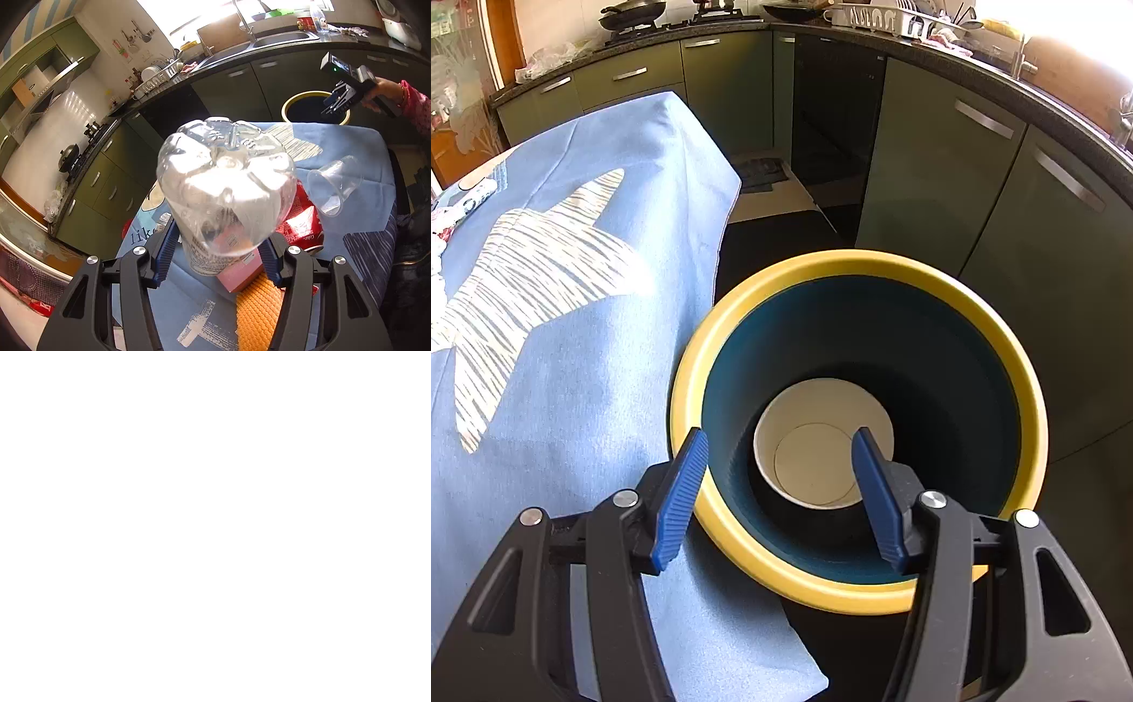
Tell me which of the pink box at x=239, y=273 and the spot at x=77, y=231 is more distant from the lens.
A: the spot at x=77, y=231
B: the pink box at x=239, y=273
A: the spot at x=77, y=231
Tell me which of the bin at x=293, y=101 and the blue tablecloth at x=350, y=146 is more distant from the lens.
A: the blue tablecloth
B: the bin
B: the bin
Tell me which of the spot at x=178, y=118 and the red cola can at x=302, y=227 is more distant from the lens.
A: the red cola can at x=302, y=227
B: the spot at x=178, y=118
B: the spot at x=178, y=118
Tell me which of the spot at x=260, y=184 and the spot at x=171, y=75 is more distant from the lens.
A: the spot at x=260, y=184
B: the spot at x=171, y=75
B: the spot at x=171, y=75
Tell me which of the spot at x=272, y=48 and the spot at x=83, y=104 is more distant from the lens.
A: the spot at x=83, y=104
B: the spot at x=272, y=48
A: the spot at x=83, y=104
